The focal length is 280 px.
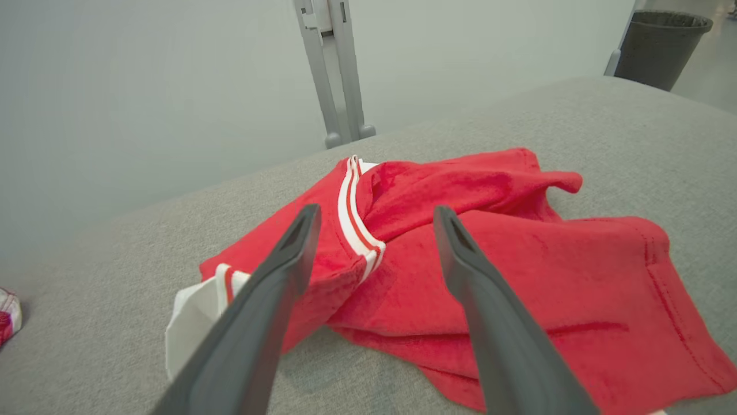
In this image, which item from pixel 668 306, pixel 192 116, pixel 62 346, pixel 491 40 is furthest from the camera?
pixel 491 40

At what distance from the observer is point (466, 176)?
22.7 cm

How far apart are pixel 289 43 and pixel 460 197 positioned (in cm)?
49.6

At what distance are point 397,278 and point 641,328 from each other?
0.498ft

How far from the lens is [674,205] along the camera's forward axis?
24.3 centimetres

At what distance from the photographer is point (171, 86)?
0.508m

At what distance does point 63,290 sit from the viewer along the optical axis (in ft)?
0.834

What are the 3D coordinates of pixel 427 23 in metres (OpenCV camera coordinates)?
(0.130, -0.386, 0.618)

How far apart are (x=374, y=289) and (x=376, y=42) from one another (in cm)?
57.6

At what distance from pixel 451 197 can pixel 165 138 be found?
1.929 ft

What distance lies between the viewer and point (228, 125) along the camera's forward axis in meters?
0.588

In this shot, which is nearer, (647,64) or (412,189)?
(412,189)

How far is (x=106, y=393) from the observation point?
0.587 ft

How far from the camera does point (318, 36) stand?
559 millimetres

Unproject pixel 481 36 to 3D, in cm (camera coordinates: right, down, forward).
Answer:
(28.0, -40.1, 69.1)

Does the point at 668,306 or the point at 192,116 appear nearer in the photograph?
the point at 668,306

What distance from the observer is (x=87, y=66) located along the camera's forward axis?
1.455 ft

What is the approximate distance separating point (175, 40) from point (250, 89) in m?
0.141

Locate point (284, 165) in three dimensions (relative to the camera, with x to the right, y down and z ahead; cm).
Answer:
(-12.0, -4.7, 39.7)

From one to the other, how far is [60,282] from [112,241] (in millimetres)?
58

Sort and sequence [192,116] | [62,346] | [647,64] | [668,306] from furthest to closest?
1. [647,64]
2. [192,116]
3. [62,346]
4. [668,306]

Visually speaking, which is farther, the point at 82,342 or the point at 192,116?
the point at 192,116

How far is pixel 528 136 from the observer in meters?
0.349
